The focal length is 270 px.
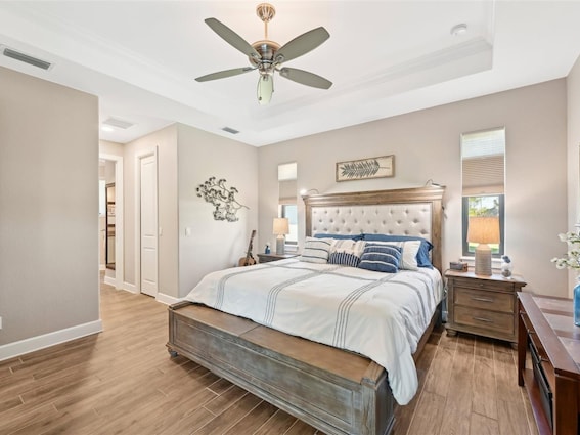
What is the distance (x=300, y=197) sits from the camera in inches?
195

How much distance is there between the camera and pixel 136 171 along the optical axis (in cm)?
491

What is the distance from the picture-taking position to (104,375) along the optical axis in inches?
93.0

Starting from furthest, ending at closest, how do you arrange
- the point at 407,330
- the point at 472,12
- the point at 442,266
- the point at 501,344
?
1. the point at 442,266
2. the point at 501,344
3. the point at 472,12
4. the point at 407,330

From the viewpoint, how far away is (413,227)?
366cm

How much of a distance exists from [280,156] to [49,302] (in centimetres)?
394

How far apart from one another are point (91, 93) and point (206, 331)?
3024 mm

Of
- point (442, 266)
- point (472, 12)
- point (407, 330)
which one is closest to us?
point (407, 330)

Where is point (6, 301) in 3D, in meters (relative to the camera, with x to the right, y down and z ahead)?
(-2.72, 0.81, 2.65)

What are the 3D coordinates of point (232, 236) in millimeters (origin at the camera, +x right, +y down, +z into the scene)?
(-1065, 365, 5071)

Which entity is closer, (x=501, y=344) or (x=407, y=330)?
(x=407, y=330)

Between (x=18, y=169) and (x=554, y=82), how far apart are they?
5.59 meters

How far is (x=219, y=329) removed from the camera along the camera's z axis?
2221mm

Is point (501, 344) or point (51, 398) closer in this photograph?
point (51, 398)

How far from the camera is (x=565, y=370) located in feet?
3.75

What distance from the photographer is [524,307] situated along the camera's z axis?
1.91 meters

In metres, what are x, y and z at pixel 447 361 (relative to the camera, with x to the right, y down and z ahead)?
(1.48, 1.36, 2.51)

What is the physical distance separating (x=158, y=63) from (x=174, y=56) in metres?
0.27

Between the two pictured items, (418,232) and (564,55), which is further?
(418,232)

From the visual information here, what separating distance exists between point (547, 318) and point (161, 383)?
2845 mm

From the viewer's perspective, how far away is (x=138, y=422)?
1810mm

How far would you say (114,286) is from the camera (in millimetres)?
5415

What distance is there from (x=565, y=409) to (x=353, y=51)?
305 centimetres
